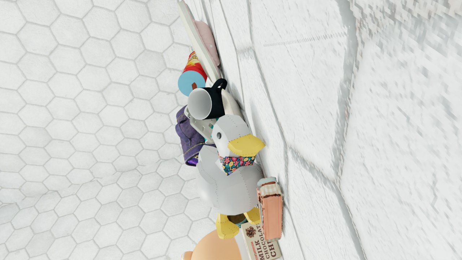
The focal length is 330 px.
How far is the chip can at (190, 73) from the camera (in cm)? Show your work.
Edges: (189, 55), (204, 87)
Physical size parallel to the image plane ≈ 11.1 cm
Apparent size = √((204 - 189)² + (87 - 55)²) = 35 px
Distance = focal length × physical size / apparent size = 330 × 11.1 / 35 = 104.7 cm
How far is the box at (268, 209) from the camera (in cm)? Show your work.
Edges: (267, 177), (275, 241)
Physical size parallel to the image plane ≈ 11.6 cm
Apparent size = √((275 - 267)² + (241 - 177)²) = 64 px
Distance = focal length × physical size / apparent size = 330 × 11.6 / 64 = 59.8 cm
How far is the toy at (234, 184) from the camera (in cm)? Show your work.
Edges: (232, 114), (224, 239)
Physical size parallel to the image plane ≈ 26.1 cm
Apparent size = √((232 - 224)² + (239 - 114)²) = 125 px
Distance = focal length × physical size / apparent size = 330 × 26.1 / 125 = 68.9 cm
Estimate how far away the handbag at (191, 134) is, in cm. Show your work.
Edges: (184, 105), (214, 146)
Physical size parallel to the image plane ≈ 18.3 cm
Apparent size = √((214 - 184)² + (146 - 105)²) = 51 px
Distance = focal length × physical size / apparent size = 330 × 18.3 / 51 = 118.4 cm
